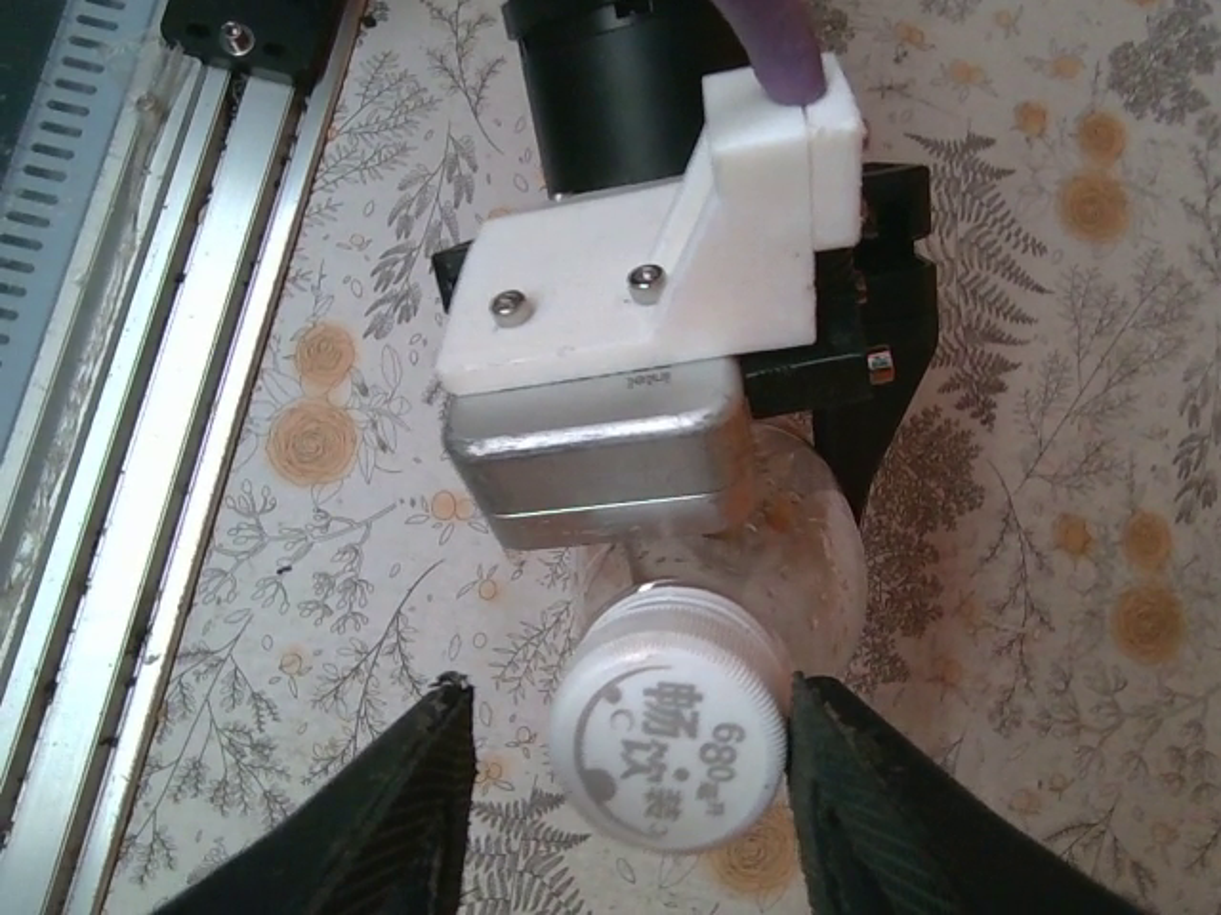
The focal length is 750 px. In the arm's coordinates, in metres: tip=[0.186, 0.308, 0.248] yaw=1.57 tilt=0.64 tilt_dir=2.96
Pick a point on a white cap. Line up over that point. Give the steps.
White cap: pixel (668, 742)
Going straight down, the gripper lands at: (628, 713)
Gap right in the image ≈ 0.004 m
Gap up in the image ≈ -0.003 m
Image right, in the arm's axes = (cos(yaw), sin(yaw)) = (cos(1.57), sin(1.57)) = (0.001, 1.000)
Image up, in the arm's axes = (-sin(yaw), cos(yaw)) = (-1.000, 0.001)
Move = gap right × image right + gap up × image up = 0.004 × (0.001, 1.000) + (-0.003) × (-1.000, 0.001) = (0.003, 0.004) m
New position = tip + move = (0.186, 0.308) + (0.003, 0.004) = (0.189, 0.312) m
Distance to move = √(0.003² + 0.004²) = 0.005 m
Lined up before moving (within 0.02 m)? 0.005 < 0.02, so yes
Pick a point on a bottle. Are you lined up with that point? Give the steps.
Bottle: pixel (701, 628)
Going straight down, the gripper lands at: (628, 713)
Gap right in the image ≈ 0.008 m
Gap up in the image ≈ 0.011 m
Image right, in the arm's axes = (cos(yaw), sin(yaw)) = (cos(1.57), sin(1.57)) = (0.001, 1.000)
Image up, in the arm's axes = (-sin(yaw), cos(yaw)) = (-1.000, 0.001)
Move = gap right × image right + gap up × image up = 0.008 × (0.001, 1.000) + 0.011 × (-1.000, 0.001) = (-0.011, 0.008) m
New position = tip + move = (0.186, 0.308) + (-0.011, 0.008) = (0.175, 0.316) m
Distance to move = √((-0.011)² + 0.008²) = 0.014 m
Lined up (within 0.02 m)? 0.014 < 0.02, so yes
